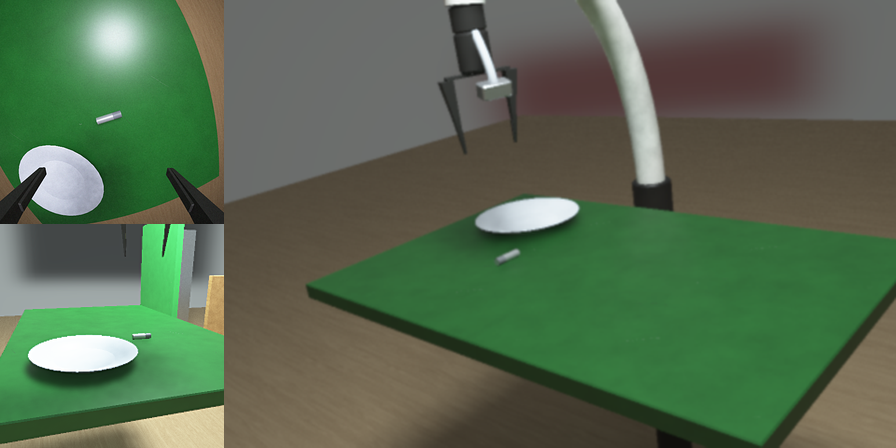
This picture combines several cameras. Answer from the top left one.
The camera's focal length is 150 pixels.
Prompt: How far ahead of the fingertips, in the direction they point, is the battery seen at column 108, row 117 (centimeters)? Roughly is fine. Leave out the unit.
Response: 19

